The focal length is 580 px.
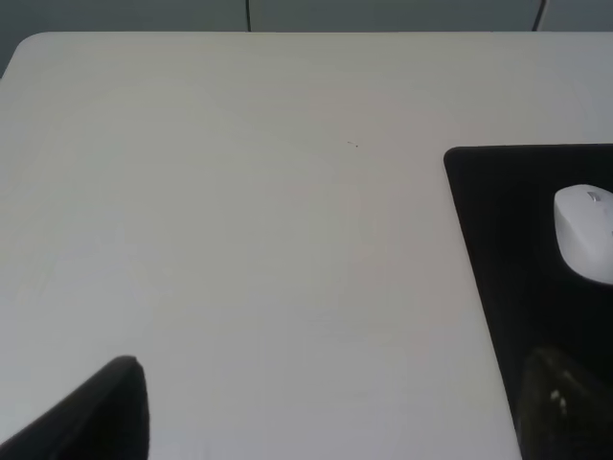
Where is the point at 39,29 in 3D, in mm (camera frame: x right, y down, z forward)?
(-347, -259, 769)

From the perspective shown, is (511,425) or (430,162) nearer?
(511,425)

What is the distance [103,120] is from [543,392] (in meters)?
0.541

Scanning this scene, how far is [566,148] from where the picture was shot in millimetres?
551

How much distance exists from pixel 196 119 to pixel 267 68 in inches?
4.28

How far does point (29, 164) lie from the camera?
20.77 inches

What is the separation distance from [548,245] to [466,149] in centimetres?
12.2

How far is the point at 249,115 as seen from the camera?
0.580 meters

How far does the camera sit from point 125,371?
10.1 cm

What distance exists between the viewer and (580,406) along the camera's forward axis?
0.090 metres

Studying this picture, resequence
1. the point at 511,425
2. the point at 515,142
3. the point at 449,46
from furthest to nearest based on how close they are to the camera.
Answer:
the point at 449,46 → the point at 515,142 → the point at 511,425

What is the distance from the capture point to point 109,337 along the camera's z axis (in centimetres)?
41.8

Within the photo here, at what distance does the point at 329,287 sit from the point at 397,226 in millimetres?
87

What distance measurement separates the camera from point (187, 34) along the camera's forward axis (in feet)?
2.190

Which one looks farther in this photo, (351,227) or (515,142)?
(515,142)

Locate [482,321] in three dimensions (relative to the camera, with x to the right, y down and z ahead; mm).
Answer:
(131, 70, 435)

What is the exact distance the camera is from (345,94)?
607mm

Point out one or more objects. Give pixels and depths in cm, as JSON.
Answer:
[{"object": "mouse", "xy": [586, 235], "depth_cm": 45.5}]
